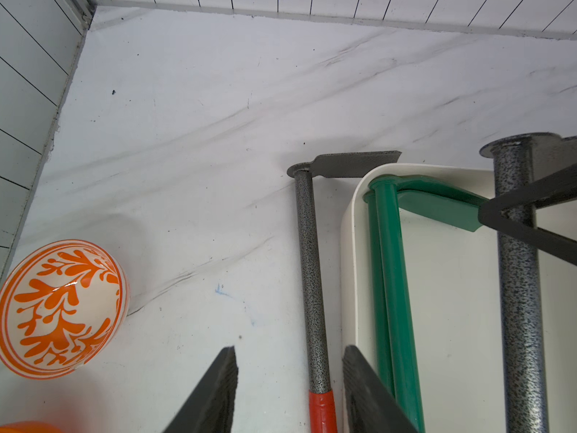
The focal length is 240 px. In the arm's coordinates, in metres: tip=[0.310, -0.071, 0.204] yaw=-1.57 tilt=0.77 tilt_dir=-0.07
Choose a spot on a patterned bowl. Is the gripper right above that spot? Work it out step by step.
Patterned bowl: pixel (59, 309)
Going straight down, the gripper lands at: (267, 318)
Gap right in the image ≈ -0.218 m
Gap up in the image ≈ 0.011 m
Image right, in the arm's axes = (cos(yaw), sin(yaw)) = (cos(-1.57), sin(-1.57)) = (0.001, -1.000)
Image up, in the arm's axes = (-sin(yaw), cos(yaw)) = (1.000, 0.001)
Move = gap right × image right + gap up × image up = -0.218 × (0.001, -1.000) + 0.011 × (1.000, 0.001) = (0.011, 0.218) m
Goal = tip + move = (0.310, -0.071) + (0.011, 0.218) = (0.321, 0.147) m
Length of the move = √(0.011² + 0.218²) = 0.218 m
Lined up (within 0.02 m)? 0.218 ≥ 0.02, so no
